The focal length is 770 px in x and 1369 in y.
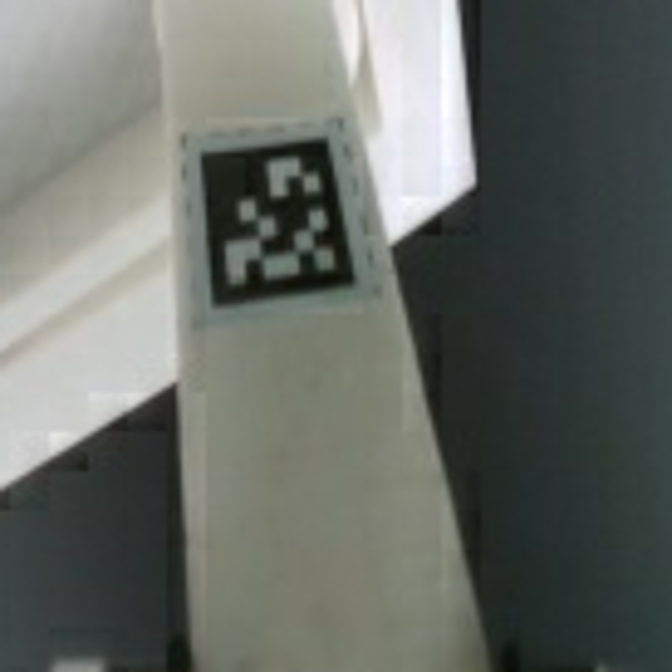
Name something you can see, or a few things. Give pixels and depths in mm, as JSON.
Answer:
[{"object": "held leg", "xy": [316, 502], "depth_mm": 84}]

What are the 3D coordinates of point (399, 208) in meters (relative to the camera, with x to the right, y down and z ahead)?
(0.016, -0.018, 0.197)

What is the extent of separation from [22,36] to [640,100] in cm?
17.6

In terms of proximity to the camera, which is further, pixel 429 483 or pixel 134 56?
pixel 134 56

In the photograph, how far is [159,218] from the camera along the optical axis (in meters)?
0.185

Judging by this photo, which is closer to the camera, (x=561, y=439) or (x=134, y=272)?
(x=134, y=272)

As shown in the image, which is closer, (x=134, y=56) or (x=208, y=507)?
(x=208, y=507)

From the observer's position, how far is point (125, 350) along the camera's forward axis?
0.196 metres

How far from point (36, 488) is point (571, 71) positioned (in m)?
0.179

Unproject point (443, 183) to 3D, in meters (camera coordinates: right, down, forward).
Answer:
(0.027, -0.022, 0.197)

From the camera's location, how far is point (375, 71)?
18.2cm

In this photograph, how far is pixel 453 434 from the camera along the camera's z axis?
0.274 meters

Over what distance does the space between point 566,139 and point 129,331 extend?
133mm

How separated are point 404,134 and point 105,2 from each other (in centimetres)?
7.6

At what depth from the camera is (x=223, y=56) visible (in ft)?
0.367

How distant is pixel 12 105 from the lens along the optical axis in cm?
19.3

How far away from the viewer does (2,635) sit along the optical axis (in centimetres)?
26.5

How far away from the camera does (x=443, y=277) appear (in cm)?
24.7
